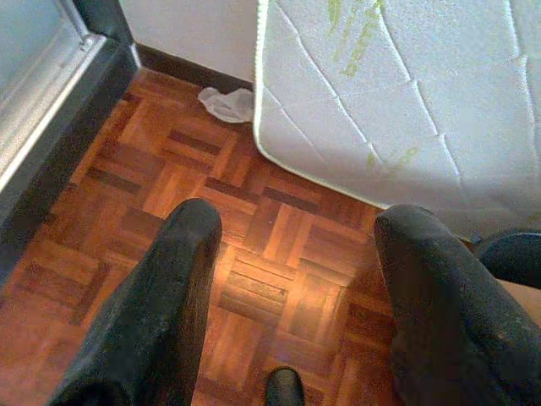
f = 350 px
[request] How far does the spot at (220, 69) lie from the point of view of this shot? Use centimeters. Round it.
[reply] Roughly 75 cm from the viewpoint.
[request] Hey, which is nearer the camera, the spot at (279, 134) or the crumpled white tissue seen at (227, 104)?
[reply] The spot at (279, 134) is closer.
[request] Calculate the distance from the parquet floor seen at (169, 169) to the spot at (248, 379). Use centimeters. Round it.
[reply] Close to 46 cm.
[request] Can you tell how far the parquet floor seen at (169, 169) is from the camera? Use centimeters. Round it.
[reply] Maybe 77 cm.
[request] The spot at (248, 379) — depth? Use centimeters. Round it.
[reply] Maybe 64 cm.
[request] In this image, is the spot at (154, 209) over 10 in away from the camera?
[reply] Yes.
